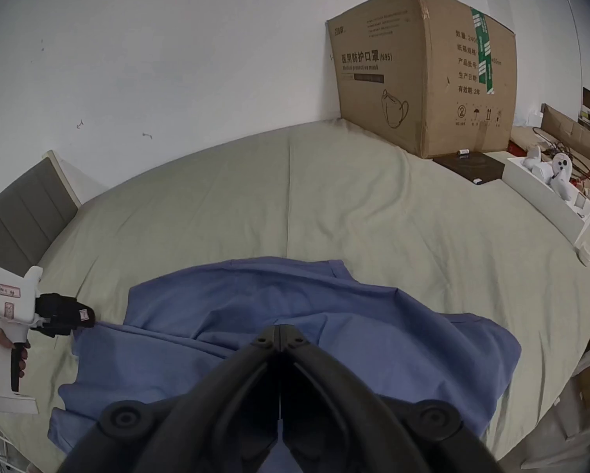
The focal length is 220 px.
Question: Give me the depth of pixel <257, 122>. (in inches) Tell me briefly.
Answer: Estimated at 36.0 in.

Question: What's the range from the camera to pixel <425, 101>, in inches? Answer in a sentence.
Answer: I'd say 17.3 in.

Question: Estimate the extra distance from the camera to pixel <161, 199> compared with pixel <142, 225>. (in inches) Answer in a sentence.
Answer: Pixel <161, 199> is 3.7 in farther back.

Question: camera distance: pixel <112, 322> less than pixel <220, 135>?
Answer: Yes.

